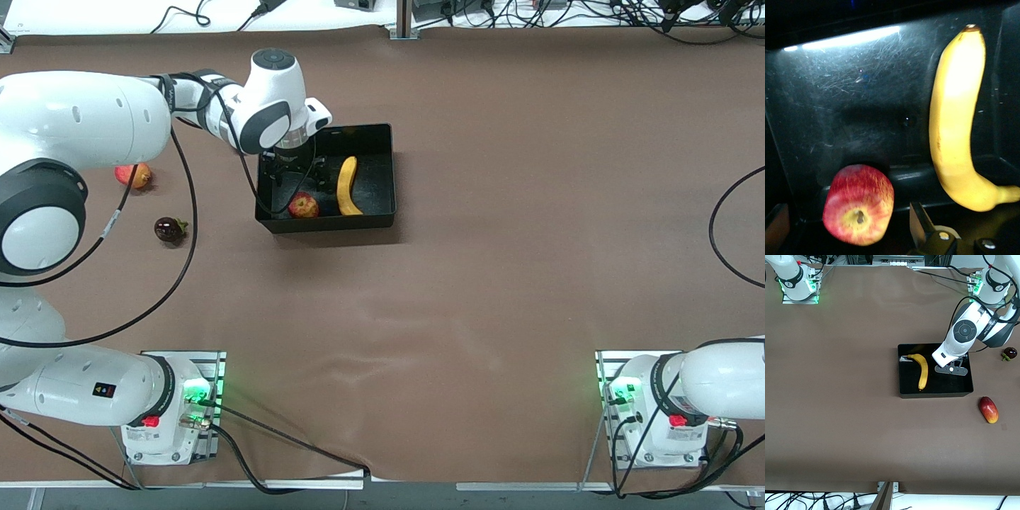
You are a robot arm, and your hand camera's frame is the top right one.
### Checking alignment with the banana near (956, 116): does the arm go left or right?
Right

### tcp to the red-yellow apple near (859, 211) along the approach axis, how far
About 18 millimeters

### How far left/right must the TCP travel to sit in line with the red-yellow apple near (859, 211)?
7 millimeters right

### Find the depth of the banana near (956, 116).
About 181 millimeters

